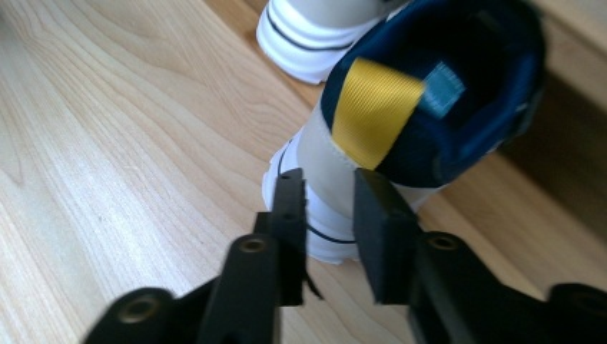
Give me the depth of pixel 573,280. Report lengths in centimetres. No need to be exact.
That's 19 centimetres.
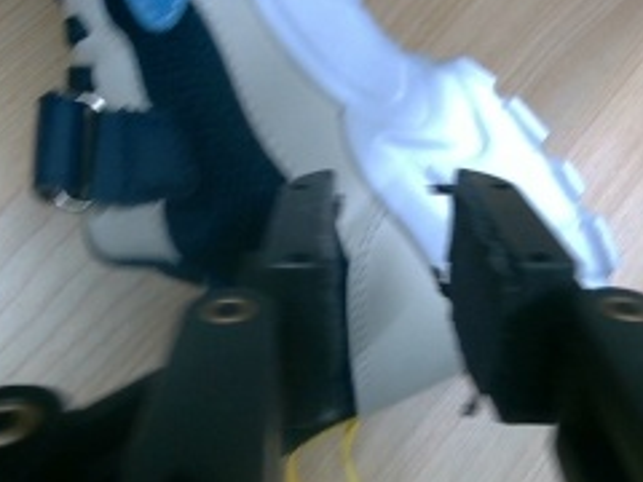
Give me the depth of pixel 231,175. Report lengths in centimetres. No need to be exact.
That's 13 centimetres.
